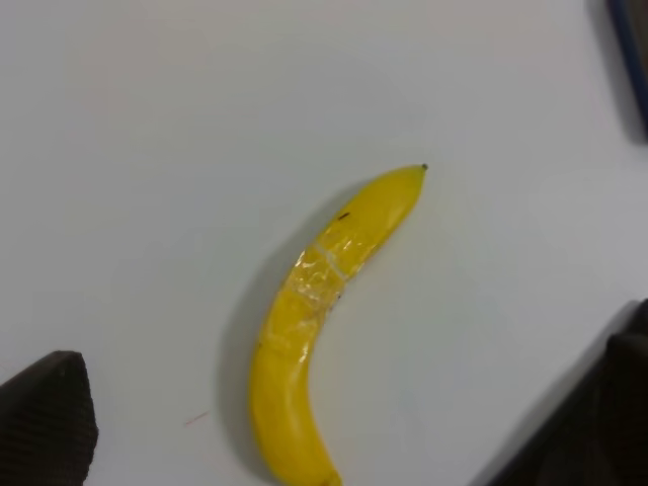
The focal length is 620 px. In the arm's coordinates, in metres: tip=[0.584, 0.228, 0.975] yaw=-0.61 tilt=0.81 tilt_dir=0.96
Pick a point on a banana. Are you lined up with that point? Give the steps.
Banana: at (291, 446)
Where the gripper would land if lowered straight down: (339, 459)
Gap right in the image ≈ -0.023 m
Gap up in the image ≈ 0.005 m
Image right, in the arm's axes = (cos(yaw), sin(yaw)) = (cos(-0.61), sin(-0.61)) = (0.820, -0.573)
Image up, in the arm's axes = (-sin(yaw), cos(yaw)) = (0.573, 0.820)
Move = gap right × image right + gap up × image up = -0.023 × (0.820, -0.573) + 0.005 × (0.573, 0.820) = (-0.016, 0.017) m
New position = tip + move = (0.584, 0.228) + (-0.016, 0.017) = (0.568, 0.245) m
Distance to move = √((-0.016)² + 0.017²) = 0.023 m
Lined up (within 0.02 m)? 0.023 ≥ 0.02, so no
